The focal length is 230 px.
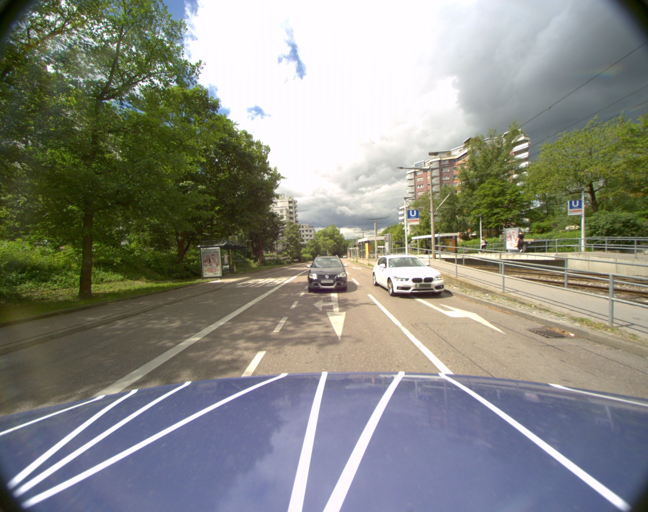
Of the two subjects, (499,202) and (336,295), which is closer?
(336,295)

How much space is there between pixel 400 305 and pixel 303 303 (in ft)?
10.3

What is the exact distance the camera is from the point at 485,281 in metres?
8.34

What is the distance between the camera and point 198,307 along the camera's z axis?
7.87 meters

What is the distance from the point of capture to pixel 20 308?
8329mm

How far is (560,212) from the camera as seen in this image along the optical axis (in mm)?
40199

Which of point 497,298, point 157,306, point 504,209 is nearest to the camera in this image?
point 497,298

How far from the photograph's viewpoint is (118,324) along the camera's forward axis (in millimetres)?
6026

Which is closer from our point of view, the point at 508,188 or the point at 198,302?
the point at 198,302

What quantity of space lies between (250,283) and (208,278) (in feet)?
11.2

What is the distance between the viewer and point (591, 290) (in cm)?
809

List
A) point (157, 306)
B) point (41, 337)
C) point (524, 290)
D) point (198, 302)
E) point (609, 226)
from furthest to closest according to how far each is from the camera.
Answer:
point (609, 226)
point (198, 302)
point (157, 306)
point (524, 290)
point (41, 337)

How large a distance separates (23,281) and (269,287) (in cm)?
1081

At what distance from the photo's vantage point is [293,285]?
13.0 meters

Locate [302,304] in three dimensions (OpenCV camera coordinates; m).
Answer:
(-0.79, 1.57, 7.76)

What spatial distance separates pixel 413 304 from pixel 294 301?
408cm

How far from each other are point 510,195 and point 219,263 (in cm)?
4962

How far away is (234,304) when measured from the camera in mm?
8214

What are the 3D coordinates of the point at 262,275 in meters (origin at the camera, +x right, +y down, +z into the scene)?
(-5.30, 1.39, 19.13)

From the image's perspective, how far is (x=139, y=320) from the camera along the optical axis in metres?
6.38

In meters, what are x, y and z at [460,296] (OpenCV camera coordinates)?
(4.41, 1.24, 7.45)

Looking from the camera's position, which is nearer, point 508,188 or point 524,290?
point 524,290

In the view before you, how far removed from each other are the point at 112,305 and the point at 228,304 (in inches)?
154
